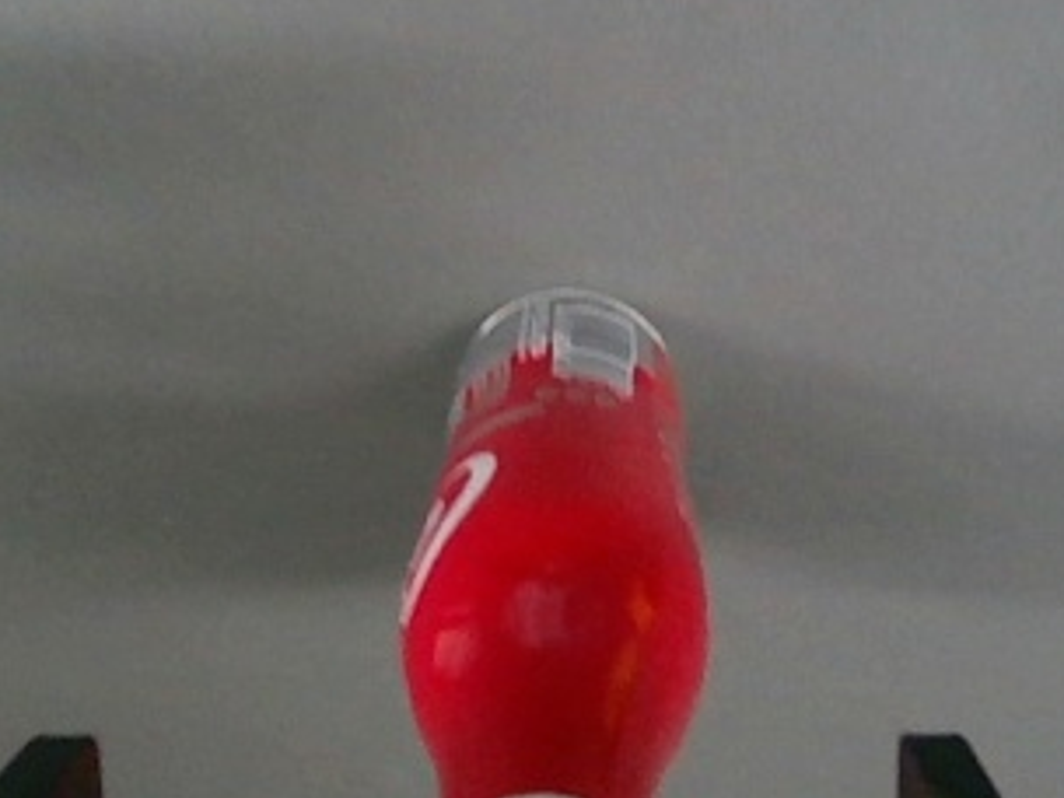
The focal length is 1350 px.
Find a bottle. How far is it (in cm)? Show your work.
Position in the image: (554, 649)
Endpoints: (407, 693), (701, 693)
Size in pixels = 701 - 407 = 294 px
True size ≈ 4.4 cm
Distance = focal length * true size / size in pixels = 1350 * 4.4 / 294 = 20.2 cm
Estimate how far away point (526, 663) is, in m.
0.188
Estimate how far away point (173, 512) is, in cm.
33.4
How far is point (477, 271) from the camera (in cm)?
31.5
